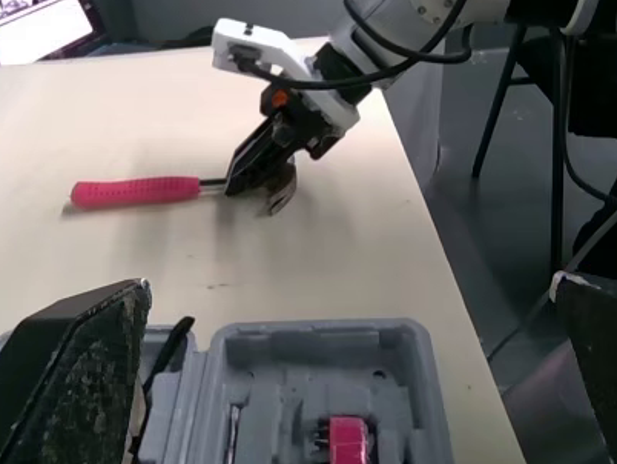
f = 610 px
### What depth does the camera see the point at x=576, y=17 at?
36.0 cm.

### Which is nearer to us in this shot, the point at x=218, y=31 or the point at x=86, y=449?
The point at x=86, y=449.

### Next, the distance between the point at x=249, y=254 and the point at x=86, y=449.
33.1 cm.

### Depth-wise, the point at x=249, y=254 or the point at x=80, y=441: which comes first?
The point at x=80, y=441.

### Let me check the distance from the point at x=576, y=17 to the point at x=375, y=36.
11.9 cm.

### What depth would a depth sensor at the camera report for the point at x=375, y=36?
38.3 cm.

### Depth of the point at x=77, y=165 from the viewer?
51.2 cm.

